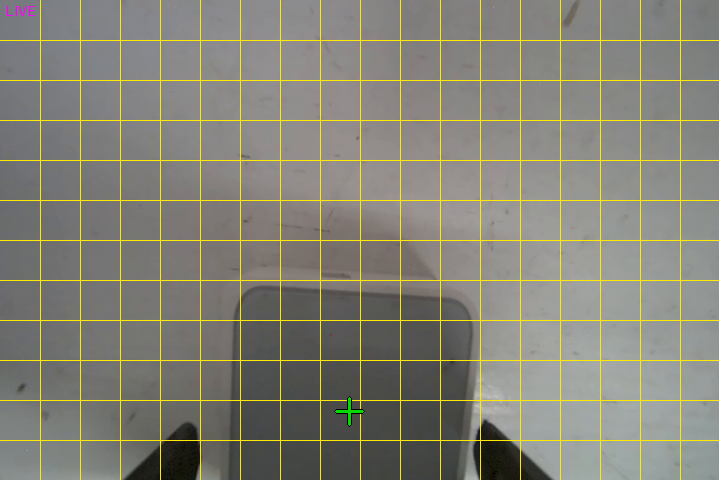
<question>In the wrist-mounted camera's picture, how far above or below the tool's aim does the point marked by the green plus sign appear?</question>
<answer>Roughly 1.5 centimetres up.</answer>
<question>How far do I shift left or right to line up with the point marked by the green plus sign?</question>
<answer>Close to 0.5 centimetres right.</answer>
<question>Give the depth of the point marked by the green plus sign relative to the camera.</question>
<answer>Its depth is about 8.5 centimetres.</answer>
